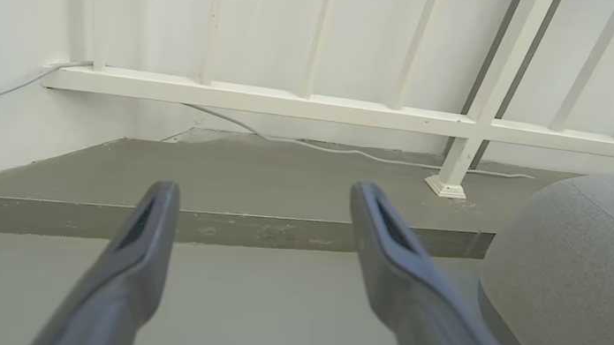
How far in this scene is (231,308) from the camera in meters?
0.68

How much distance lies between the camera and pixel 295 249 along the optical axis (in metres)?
0.83

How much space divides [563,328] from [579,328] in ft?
0.08

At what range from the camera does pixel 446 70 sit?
1.07m

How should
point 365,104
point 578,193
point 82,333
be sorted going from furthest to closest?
point 365,104
point 578,193
point 82,333

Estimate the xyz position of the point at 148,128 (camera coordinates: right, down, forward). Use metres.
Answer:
(-0.350, -0.099, 0.922)

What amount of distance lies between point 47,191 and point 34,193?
2.1cm

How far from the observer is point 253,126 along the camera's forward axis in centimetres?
102.7

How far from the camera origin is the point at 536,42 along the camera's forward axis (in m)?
1.08

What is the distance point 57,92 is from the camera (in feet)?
2.33

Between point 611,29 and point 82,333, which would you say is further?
point 611,29

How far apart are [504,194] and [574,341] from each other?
58.5cm

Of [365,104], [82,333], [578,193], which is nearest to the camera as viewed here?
[82,333]

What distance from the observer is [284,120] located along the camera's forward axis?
3.432ft

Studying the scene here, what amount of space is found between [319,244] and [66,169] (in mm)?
497

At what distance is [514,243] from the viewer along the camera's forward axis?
67.9cm

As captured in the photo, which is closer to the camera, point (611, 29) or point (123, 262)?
point (123, 262)

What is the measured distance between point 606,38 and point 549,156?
1.360 ft

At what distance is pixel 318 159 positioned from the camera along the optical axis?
1021 millimetres

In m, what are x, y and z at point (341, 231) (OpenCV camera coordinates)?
(0.063, 0.113, 0.841)

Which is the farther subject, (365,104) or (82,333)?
(365,104)

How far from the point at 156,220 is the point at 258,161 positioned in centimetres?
86.2

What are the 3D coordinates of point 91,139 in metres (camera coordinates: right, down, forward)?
(-0.436, -0.067, 0.827)
